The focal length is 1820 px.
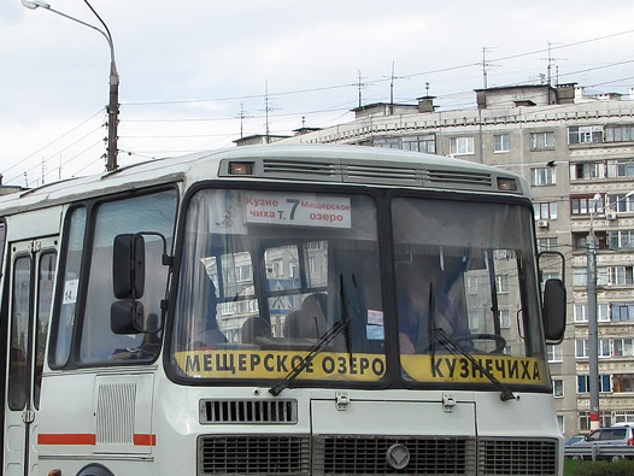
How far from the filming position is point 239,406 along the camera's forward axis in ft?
32.6

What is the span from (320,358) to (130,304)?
1.12 metres

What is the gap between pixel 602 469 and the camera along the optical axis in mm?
29989

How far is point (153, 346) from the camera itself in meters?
10.3

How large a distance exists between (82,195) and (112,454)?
6.12 ft

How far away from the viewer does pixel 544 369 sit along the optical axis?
36.0ft

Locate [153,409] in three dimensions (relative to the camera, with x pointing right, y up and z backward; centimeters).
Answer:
(-91, -95, -1012)

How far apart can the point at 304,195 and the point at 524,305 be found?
5.10 feet

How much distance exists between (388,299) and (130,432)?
5.44 feet

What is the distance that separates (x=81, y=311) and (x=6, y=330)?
3.83 ft

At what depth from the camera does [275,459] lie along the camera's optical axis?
32.8 feet

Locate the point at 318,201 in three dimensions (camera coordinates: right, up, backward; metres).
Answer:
(0.01, 0.21, -10.53)

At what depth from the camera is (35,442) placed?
11.7m

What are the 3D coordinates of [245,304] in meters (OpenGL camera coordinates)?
(-0.40, -0.37, -10.14)

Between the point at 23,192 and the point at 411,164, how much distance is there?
3.27m

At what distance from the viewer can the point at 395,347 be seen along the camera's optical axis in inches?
411

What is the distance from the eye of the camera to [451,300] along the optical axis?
1067 centimetres

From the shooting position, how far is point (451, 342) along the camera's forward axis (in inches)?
419
